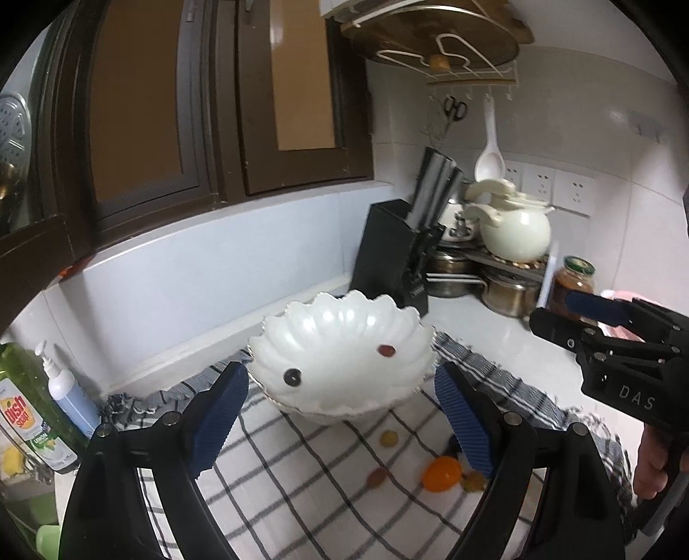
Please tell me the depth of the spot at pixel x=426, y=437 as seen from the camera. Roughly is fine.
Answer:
29 cm.
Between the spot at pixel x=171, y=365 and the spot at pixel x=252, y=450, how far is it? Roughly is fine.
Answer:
22 cm.
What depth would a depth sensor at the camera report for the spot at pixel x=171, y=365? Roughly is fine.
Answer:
38 cm.
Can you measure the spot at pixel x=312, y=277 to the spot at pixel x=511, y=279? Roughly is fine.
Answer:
42 cm.
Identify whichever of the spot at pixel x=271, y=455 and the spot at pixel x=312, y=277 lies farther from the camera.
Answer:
The spot at pixel x=312, y=277.
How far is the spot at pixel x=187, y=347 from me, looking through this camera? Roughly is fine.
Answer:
41 cm.
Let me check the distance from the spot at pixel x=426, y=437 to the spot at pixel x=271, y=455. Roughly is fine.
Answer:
20 cm.
